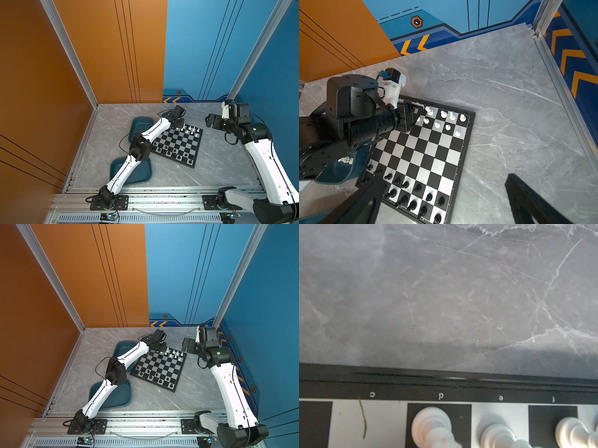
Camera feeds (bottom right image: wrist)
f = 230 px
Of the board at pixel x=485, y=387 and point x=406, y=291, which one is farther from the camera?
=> point x=406, y=291
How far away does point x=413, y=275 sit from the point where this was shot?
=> 15.5 centimeters
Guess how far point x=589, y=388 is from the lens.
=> 14.9 centimeters
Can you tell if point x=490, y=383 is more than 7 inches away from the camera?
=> no
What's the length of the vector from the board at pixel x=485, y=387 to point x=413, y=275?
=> 8.2 centimeters
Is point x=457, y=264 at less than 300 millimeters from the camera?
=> yes
